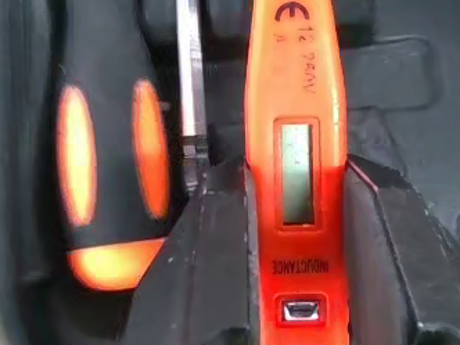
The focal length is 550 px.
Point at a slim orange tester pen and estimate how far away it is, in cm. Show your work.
Location: (290, 75)
Endpoints: (244, 119), (346, 117)
Size in pixels = sqrt((346 - 244)**2 + (119 - 117)**2) = 102 px
Physical size ~ 1.7 cm
Distance = focal length * physical size / size in pixels = 550 * 1.7 / 102 = 9.2 cm
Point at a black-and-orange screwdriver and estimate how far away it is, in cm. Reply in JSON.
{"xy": [105, 186], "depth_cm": 11.5}
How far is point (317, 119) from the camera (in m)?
0.090
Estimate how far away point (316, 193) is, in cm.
9.1
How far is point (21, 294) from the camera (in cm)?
11.4
